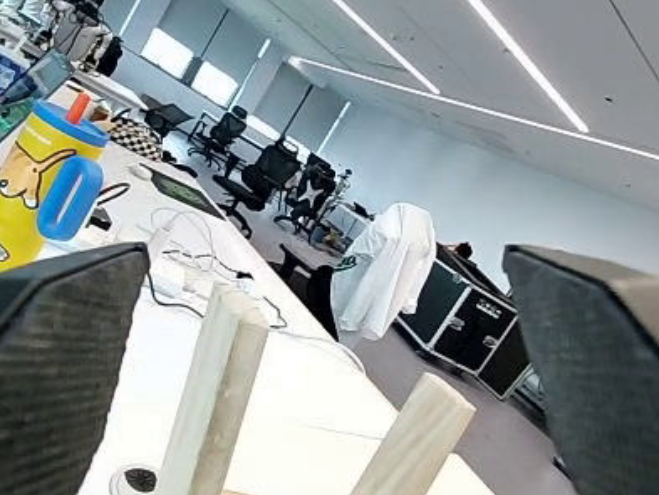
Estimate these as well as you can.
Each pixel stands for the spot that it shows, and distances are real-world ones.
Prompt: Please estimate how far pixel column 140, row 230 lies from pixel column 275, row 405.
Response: 532 millimeters

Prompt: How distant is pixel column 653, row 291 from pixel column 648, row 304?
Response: 3 millimeters

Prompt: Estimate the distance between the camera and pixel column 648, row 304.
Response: 64 millimeters

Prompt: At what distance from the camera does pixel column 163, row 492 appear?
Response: 205 millimeters

